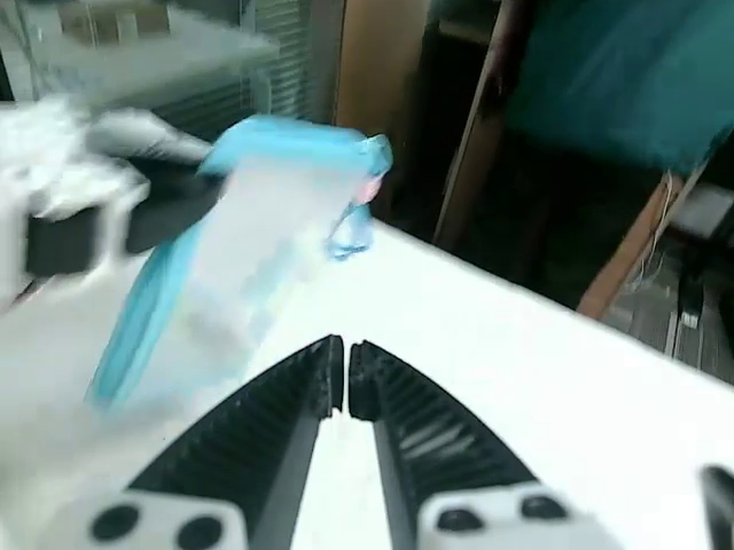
The spot at (101, 479) has a depth from the camera of 374 millimetres.
The spot at (504, 377) has a depth from the camera of 492 millimetres.
The spot at (657, 355) has a depth from the camera of 543 millimetres.
The spot at (711, 295) has a depth from the camera of 1923 millimetres.
The spot at (692, 319) has a depth from the camera of 1808 millimetres.
The spot at (693, 319) has a depth from the camera of 1808 millimetres.
In this image, the depth of the spot at (574, 329) is roughly 555 millimetres.
